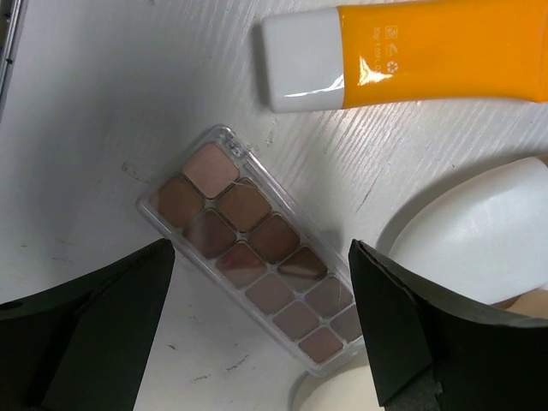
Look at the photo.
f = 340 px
Q1. Scanning the photo from top to bottom, do you reach the orange tube at column 415, row 50 after the square compact at column 216, row 203?
A1. no

Q2. Which way should the orange tube at column 415, row 50 slide to get closer to the centre of the photo, right or left?
A2. left

Q3. Suppose the orange tube at column 415, row 50 gets bumped leftward in the photo. Does that move it toward the centre?
A3. yes

Q4. If this image loads line by line from the top down, which of the square compact at column 216, row 203 or the orange tube at column 415, row 50 appears on screen first?
A4. the orange tube

